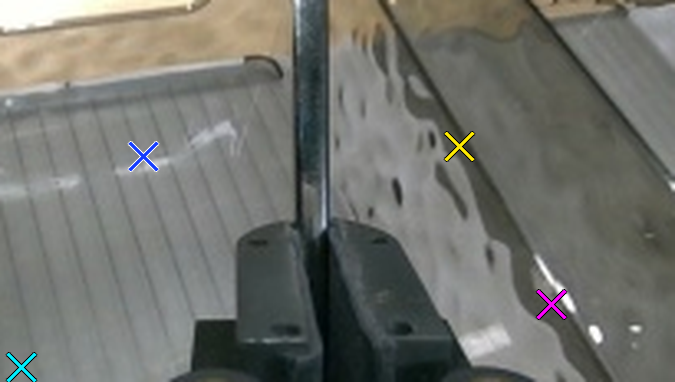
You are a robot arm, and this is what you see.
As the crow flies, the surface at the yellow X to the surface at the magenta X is 4.9 cm.
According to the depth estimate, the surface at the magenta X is 18.3 cm from the camera.
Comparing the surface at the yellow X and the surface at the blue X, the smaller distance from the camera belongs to the surface at the yellow X.
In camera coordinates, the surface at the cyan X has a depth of 20.2 cm.
